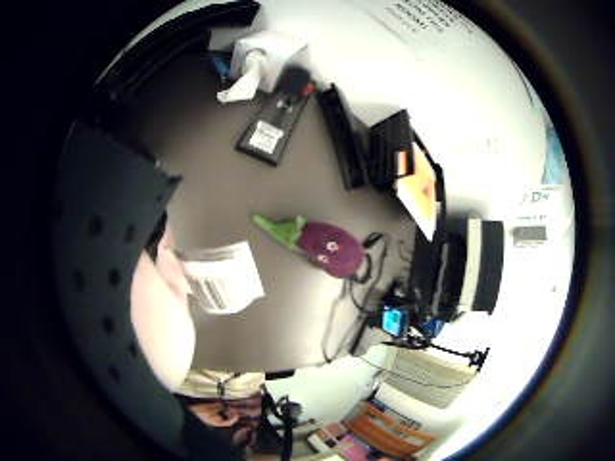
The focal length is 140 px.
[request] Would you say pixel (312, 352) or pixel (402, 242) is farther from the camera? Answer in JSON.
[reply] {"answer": "pixel (402, 242)"}
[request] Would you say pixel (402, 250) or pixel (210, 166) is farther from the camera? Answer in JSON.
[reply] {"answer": "pixel (402, 250)"}
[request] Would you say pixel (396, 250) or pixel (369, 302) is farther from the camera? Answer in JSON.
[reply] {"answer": "pixel (396, 250)"}
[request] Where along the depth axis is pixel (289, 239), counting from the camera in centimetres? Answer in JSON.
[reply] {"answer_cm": 23.4}
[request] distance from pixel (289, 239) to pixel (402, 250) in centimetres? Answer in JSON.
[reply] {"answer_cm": 46.7}
